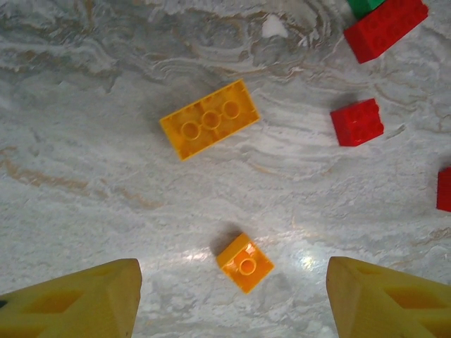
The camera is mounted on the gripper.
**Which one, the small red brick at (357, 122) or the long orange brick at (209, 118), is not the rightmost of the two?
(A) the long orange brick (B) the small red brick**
(A) the long orange brick

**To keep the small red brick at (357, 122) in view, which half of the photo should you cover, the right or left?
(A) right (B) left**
(B) left

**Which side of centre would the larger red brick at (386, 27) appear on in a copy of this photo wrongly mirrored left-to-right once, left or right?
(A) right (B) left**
(B) left

